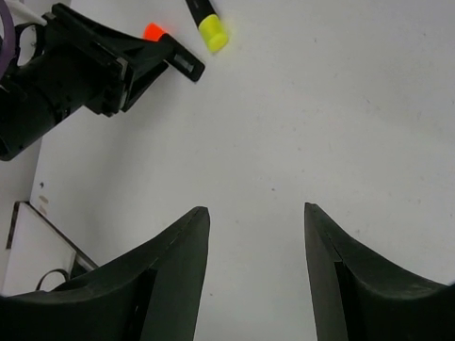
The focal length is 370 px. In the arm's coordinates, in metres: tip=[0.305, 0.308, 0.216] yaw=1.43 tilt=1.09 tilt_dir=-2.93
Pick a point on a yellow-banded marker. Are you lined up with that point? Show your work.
Yellow-banded marker: pixel (209, 25)
Spot straight below the gripper: (390, 206)
Offset right in the picture ≈ -0.174 m
Offset up in the picture ≈ 0.194 m
Picture right, in the arm's axes = (cos(yaw), sin(yaw)) = (cos(1.43), sin(1.43)) = (0.140, 0.990)
Picture up, in the arm's axes = (-sin(yaw), cos(yaw)) = (-0.990, 0.140)
Move = offset right · picture right + offset up · picture up = -0.174 · (0.140, 0.990) + 0.194 · (-0.990, 0.140) = (-0.216, -0.145) m
New position = tip + move = (0.305, 0.308) + (-0.216, -0.145) = (0.089, 0.163) m
Distance to move = √((-0.216)² + (-0.145)²) = 0.260 m
Lined up (within 0.02 m)? 0.260 ≥ 0.02, so no
